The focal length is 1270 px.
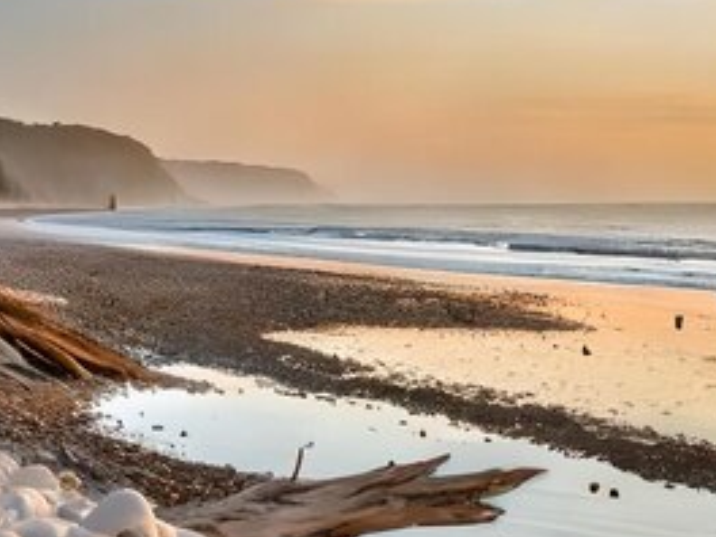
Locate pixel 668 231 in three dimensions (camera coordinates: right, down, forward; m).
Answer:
(14.41, -1.67, 59.29)

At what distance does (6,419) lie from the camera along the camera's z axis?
679 centimetres

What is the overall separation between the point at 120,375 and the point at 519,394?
3126mm

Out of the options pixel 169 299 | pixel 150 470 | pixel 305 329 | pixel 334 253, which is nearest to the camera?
pixel 150 470

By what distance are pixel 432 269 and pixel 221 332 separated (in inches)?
552

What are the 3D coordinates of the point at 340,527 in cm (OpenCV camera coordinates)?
(-6, 93, 454)

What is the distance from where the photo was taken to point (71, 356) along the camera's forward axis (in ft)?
29.5

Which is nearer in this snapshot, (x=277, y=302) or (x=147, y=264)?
(x=277, y=302)

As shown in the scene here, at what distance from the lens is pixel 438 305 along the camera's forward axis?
17821mm

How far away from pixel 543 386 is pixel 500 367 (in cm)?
113

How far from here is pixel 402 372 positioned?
11.1 meters

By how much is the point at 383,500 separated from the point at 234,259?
2406cm

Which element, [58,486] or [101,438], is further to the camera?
[101,438]

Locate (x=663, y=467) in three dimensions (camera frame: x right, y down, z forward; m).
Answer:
(1.78, 1.17, 7.41)

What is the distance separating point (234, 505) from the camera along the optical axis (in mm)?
4778

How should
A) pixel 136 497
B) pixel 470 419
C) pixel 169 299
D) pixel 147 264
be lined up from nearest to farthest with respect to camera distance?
pixel 136 497 → pixel 470 419 → pixel 169 299 → pixel 147 264

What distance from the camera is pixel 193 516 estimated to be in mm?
4658

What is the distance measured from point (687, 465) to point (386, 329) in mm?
7445

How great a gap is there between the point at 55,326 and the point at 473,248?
30.9m

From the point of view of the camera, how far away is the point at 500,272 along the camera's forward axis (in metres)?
26.5

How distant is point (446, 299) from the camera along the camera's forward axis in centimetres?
1870

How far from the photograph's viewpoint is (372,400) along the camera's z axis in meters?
9.57

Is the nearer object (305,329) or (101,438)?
(101,438)
